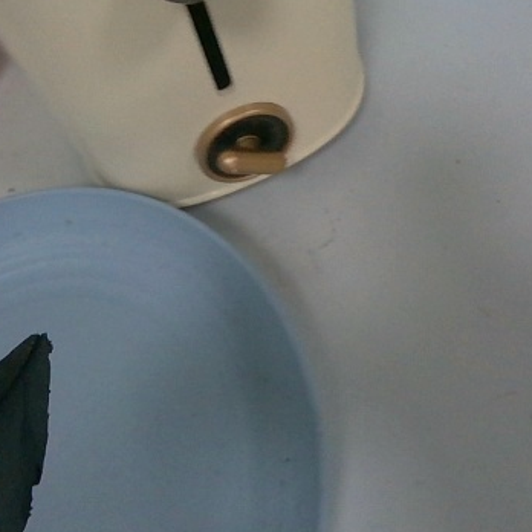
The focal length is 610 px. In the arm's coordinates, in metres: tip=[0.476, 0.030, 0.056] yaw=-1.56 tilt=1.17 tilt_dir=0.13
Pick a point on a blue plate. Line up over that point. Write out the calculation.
Blue plate: pixel (184, 445)
Spot straight below the gripper: (343, 493)
Gap right in the image ≈ -0.054 m
Gap up in the image ≈ 0.016 m
Image right, in the arm's axes = (cos(yaw), sin(yaw)) = (cos(-1.56), sin(-1.56)) = (0.011, -1.000)
Image up, in the arm's axes = (-sin(yaw), cos(yaw)) = (1.000, 0.011)
Move = gap right × image right + gap up × image up = -0.054 × (0.011, -1.000) + 0.016 × (1.000, 0.011) = (0.015, 0.054) m
Goal = tip + move = (0.476, 0.030) + (0.015, 0.054) = (0.491, 0.084) m
Distance to move = √(0.015² + 0.054²) = 0.056 m
Already lined up (within 0.02 m)? 0.056 ≥ 0.02, so no
